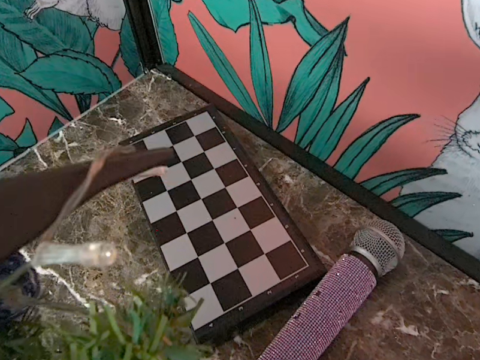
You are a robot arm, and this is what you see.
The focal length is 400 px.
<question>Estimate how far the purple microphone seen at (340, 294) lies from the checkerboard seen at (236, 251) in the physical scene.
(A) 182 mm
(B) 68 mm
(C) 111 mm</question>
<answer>(C) 111 mm</answer>
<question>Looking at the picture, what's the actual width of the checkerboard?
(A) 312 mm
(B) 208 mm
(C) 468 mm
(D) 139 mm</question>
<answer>(D) 139 mm</answer>
